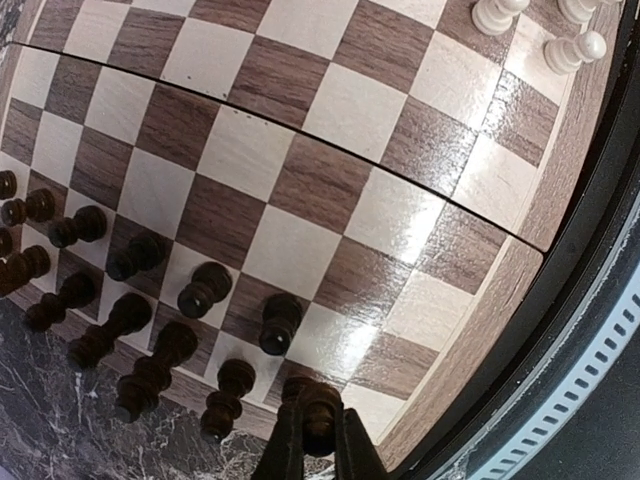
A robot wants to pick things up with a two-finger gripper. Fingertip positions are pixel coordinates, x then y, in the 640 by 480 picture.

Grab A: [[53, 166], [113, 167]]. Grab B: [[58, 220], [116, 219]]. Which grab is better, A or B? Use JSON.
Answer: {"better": "B", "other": "misses"}

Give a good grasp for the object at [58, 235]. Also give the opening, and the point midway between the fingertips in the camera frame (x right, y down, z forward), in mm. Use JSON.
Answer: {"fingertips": [[86, 184], [90, 265]], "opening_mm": 36, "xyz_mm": [-97, -7, 127]}

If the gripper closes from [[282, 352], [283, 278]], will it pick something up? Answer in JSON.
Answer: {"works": true}

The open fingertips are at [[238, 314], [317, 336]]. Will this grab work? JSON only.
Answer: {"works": true}

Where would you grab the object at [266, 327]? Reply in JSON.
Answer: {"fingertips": [[267, 366], [290, 256]]}

